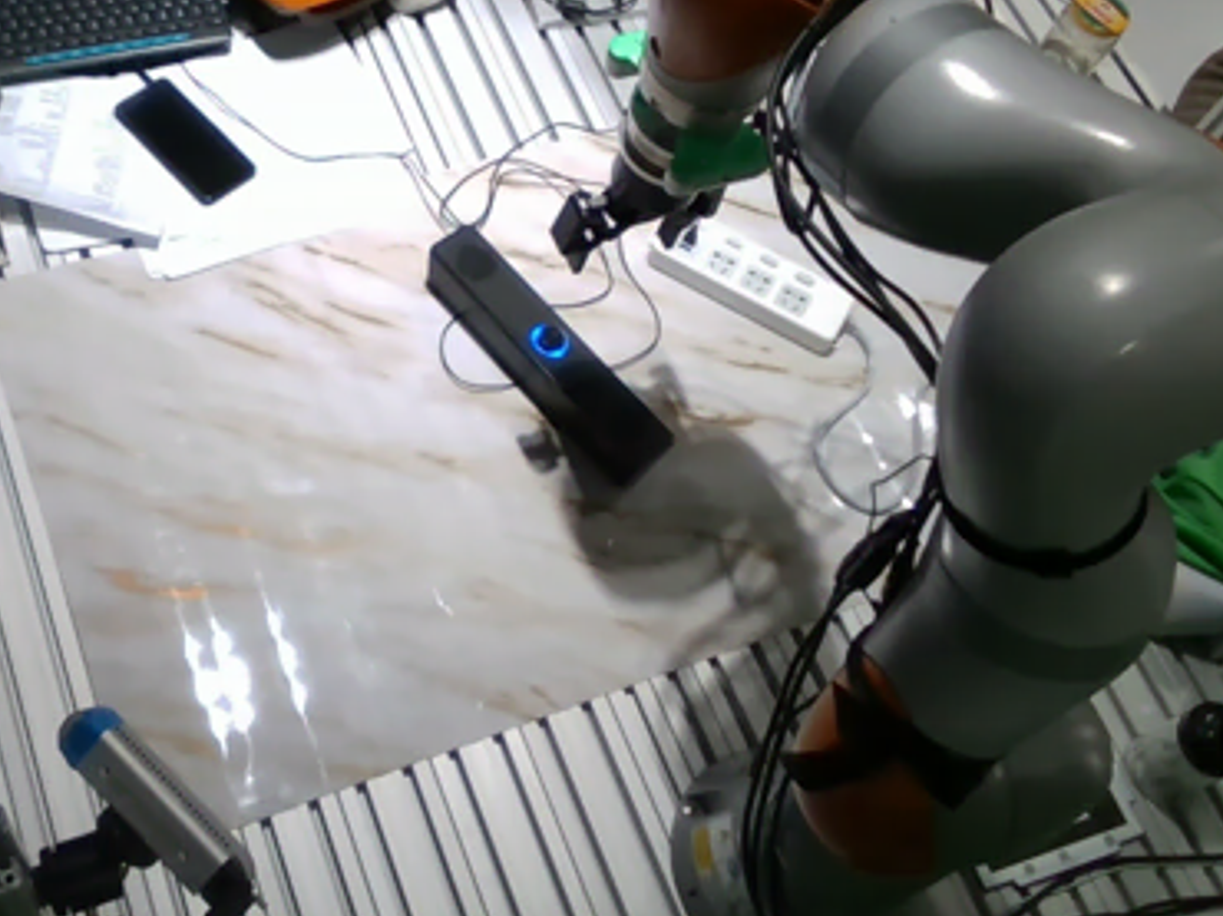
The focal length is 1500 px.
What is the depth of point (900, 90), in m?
0.838
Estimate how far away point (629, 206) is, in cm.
124.6
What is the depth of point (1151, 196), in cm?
75.4
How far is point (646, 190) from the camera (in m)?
1.201
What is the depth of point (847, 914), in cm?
114.7
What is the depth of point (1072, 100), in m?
0.812
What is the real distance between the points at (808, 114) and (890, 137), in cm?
6.9
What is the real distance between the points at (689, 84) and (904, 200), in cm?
25.8
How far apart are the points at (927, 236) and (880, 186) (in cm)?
4.2
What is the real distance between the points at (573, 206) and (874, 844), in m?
0.555
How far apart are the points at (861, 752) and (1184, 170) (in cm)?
39.7
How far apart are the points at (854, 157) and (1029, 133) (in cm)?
9.4
